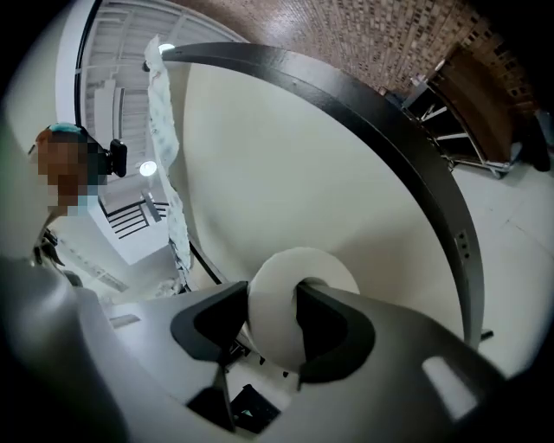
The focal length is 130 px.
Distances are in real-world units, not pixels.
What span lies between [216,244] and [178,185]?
23.0cm

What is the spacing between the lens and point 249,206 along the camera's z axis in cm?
20.0

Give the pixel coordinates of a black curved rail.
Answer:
[416,146]

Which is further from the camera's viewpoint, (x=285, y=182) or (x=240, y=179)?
(x=240, y=179)

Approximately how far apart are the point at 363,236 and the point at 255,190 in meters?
0.139

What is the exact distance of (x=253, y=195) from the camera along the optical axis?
182 mm

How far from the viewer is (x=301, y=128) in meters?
0.099

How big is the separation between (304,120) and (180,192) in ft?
1.426

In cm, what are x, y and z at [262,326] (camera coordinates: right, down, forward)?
(-0.9, 7.0, 7.2)

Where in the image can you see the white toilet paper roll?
(285,294)

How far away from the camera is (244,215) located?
8.71 inches

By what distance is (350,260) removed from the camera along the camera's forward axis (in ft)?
0.442

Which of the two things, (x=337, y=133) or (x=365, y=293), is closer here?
(x=337, y=133)

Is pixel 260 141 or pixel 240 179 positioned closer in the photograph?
pixel 260 141

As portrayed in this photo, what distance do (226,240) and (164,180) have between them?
542mm

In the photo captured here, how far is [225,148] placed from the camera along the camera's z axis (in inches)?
6.62

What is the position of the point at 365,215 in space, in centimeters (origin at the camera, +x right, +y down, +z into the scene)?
(7.9, -0.4, 10.3)

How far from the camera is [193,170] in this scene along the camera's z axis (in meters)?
0.268

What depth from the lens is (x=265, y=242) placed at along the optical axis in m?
0.224
